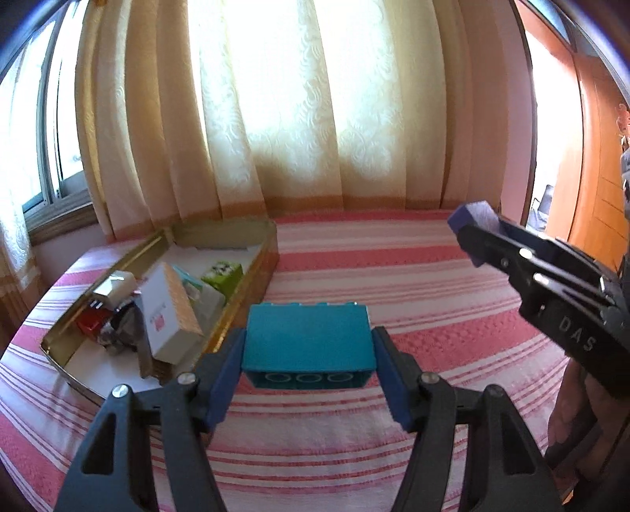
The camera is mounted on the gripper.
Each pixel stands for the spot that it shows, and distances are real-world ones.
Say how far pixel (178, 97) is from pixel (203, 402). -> About 47.4cm, straight-line.
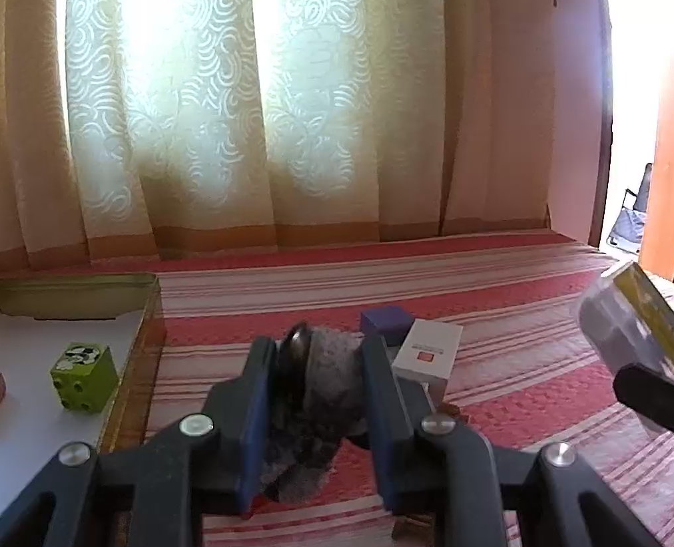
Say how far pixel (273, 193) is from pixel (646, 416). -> About 48.7cm, straight-line.
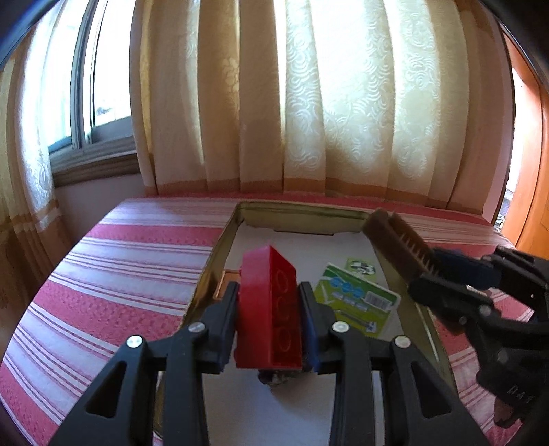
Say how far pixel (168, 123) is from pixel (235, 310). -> About 40.4cm, straight-line.
